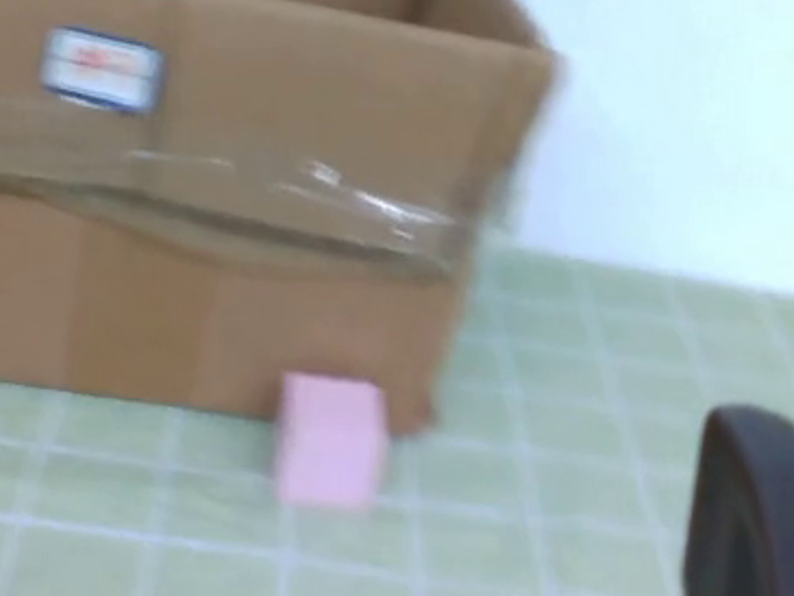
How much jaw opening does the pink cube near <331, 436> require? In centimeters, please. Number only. 4.1
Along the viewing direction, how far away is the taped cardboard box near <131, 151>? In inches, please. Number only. 19.0
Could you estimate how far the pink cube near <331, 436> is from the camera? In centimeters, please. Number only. 50.6
